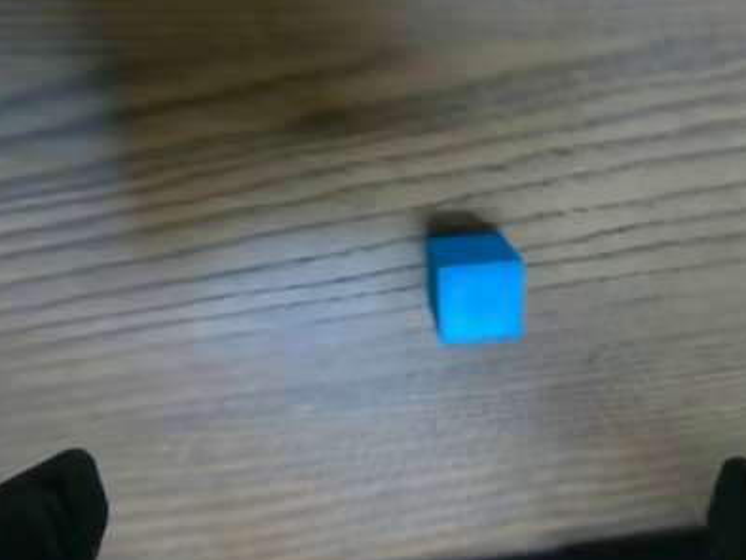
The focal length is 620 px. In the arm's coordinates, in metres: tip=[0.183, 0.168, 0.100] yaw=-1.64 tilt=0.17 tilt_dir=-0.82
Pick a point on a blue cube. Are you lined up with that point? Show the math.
Blue cube: at (475, 268)
Where the gripper would land: (369, 261)
Offset right in the picture: about 0.030 m
Offset up in the picture: about 0.006 m
Picture right, in the arm's axes = (cos(yaw), sin(yaw)) = (cos(-1.64), sin(-1.64)) = (-0.069, -0.998)
Picture up, in the arm's axes = (-sin(yaw), cos(yaw)) = (0.998, -0.069)
Move = offset right * picture right + offset up * picture up = 0.030 * (-0.069, -0.998) + 0.006 * (0.998, -0.069) = (0.004, -0.030) m
Target = tip + move = (0.183, 0.168) + (0.004, -0.030) = (0.187, 0.138) m
Length of the move = sqrt(0.004^2 + (-0.030)^2) = 0.030 m
Lined up (within 0.02 m)? 0.030 >= 0.02, so no
